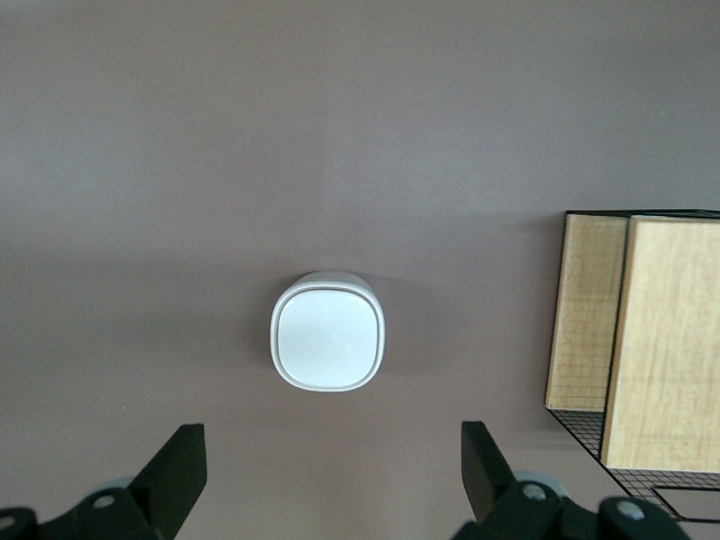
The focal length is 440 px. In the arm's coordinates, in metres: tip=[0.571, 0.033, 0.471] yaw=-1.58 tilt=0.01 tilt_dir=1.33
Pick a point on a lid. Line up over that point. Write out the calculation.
Lid: pixel (329, 338)
Where the gripper would land: (361, 266)
Gap right in the picture ≈ -0.036 m
Gap up in the picture ≈ -0.067 m
Picture right, in the arm's axes = (cos(yaw), sin(yaw)) = (cos(-1.58), sin(-1.58)) = (-0.009, -1.000)
Picture up, in the arm's axes = (-sin(yaw), cos(yaw)) = (1.000, -0.009)
Move = gap right × picture right + gap up × picture up = -0.036 × (-0.009, -1.000) + (-0.067) × (1.000, -0.009) = (-0.067, 0.037) m
Target = tip + move = (0.571, 0.033) + (-0.067, 0.037) = (0.504, 0.070) m
Length of the move = √((-0.067)² + 0.037²) = 0.077 m
Already lined up (within 0.02 m)? 0.077 ≥ 0.02, so no
